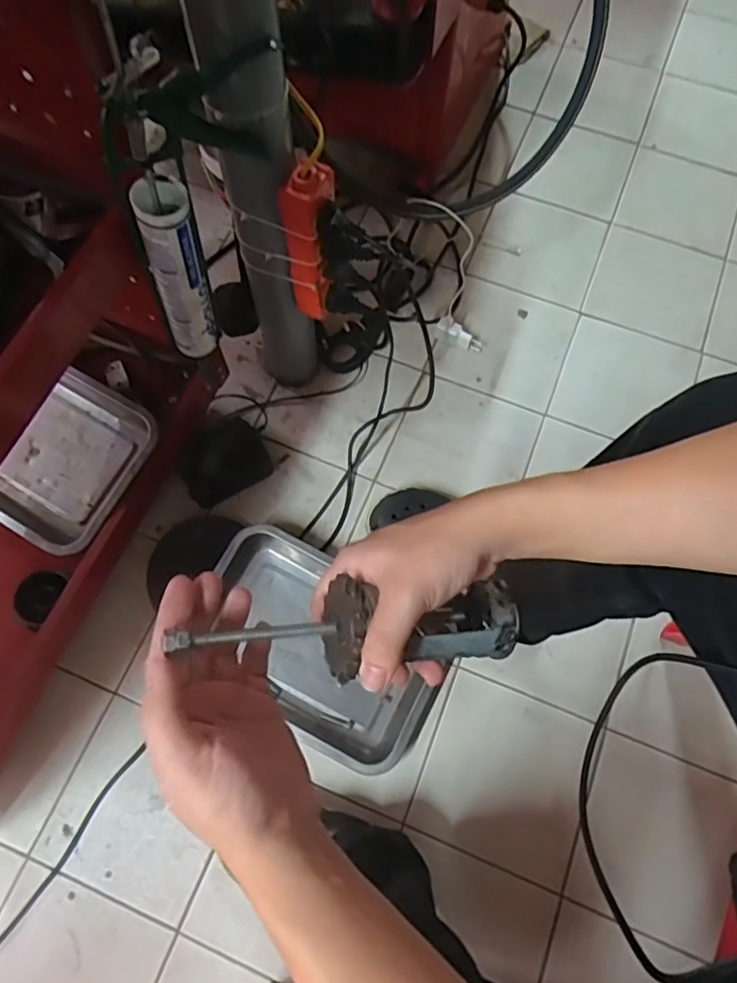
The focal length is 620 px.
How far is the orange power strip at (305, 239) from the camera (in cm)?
68.5
